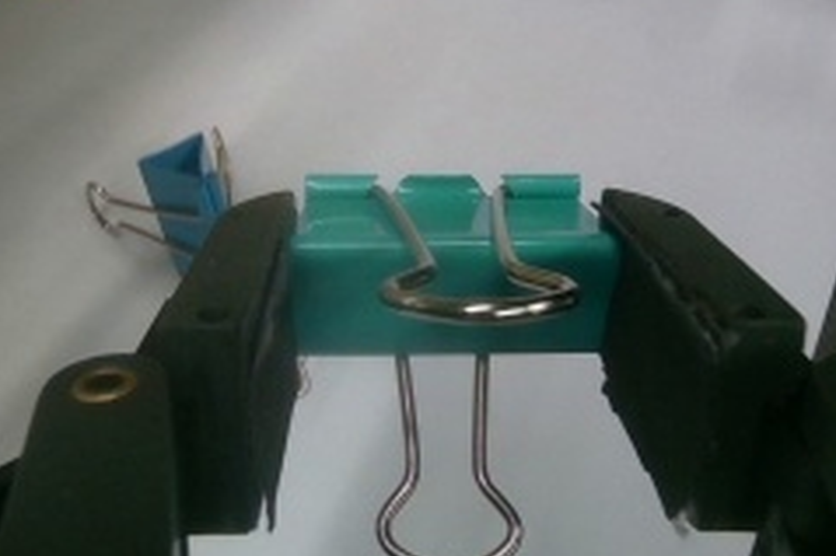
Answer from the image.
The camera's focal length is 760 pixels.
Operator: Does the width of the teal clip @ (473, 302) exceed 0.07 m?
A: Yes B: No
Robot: B: No
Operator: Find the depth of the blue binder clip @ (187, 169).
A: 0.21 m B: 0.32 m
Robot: A: 0.21 m
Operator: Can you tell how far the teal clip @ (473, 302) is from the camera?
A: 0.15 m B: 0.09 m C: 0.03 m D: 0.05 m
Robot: B: 0.09 m
